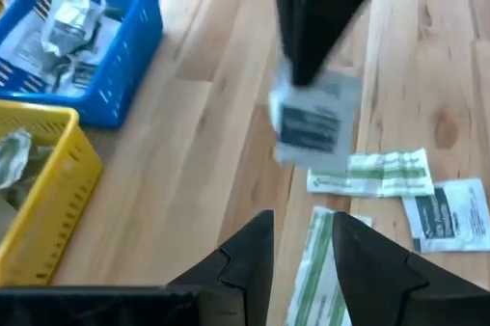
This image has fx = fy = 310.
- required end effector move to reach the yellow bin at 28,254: Left: 0.16 meters, down: 0.05 meters, forward: 0.06 meters
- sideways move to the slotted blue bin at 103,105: Left: 0.14 meters
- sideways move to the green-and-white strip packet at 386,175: Right: 0.07 meters
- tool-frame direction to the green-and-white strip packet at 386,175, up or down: Down
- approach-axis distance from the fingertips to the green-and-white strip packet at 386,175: 0.11 meters
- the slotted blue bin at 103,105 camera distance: 0.23 meters
